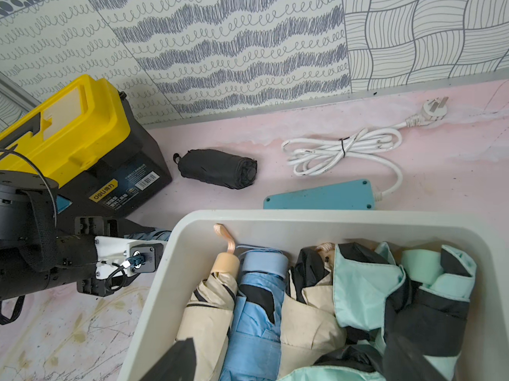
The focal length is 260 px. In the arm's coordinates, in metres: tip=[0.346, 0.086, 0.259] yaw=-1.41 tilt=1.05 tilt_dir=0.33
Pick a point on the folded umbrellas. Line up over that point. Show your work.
Folded umbrellas: pixel (209, 319)
Going straight down, the gripper lands at: (333, 367)
Error right in the image ≈ -0.113 m
Error up in the image ≈ 0.036 m
Image right, in the arm's axes = (cos(yaw), sin(yaw)) = (cos(-1.41), sin(-1.41)) = (0.160, -0.987)
Image up, in the arm's axes = (-sin(yaw), cos(yaw)) = (0.987, 0.160)
Move = error right * image right + error up * image up = -0.113 * (0.160, -0.987) + 0.036 * (0.987, 0.160) = (0.017, 0.117) m
Goal = tip + move = (0.346, 0.086) + (0.017, 0.117) = (0.363, 0.203) m
Length of the move = sqrt(0.017^2 + 0.117^2) = 0.118 m
Lined up before the move (within 0.02 m)? 0.118 >= 0.02, so no
